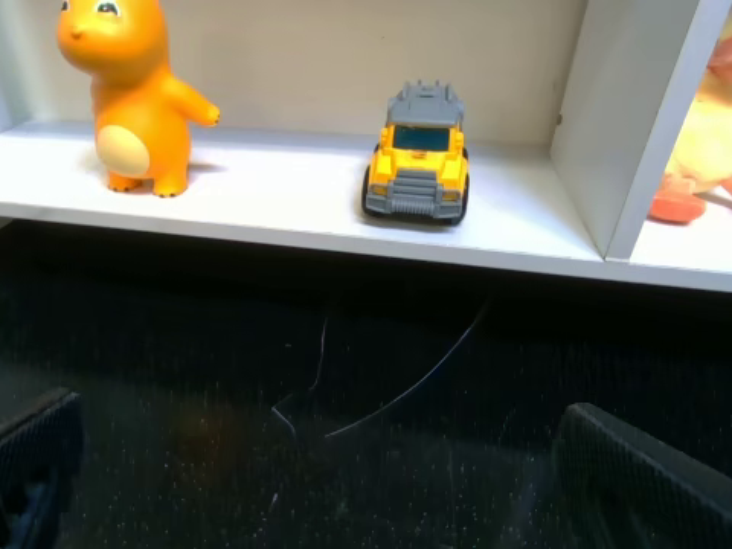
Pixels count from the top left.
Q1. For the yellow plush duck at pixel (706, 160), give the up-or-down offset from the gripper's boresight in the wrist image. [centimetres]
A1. 0.3 centimetres up.

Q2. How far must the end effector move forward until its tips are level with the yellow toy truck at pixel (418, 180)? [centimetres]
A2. 20.8 centimetres.

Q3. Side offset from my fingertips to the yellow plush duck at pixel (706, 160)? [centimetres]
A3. 23.7 centimetres right.

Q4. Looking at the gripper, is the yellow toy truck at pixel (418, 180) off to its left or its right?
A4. Right.

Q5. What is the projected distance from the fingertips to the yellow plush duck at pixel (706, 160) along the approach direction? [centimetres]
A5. 24.4 centimetres.

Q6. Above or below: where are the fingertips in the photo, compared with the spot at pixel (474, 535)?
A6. Above.

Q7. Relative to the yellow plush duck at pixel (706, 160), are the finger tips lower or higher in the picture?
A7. Lower.

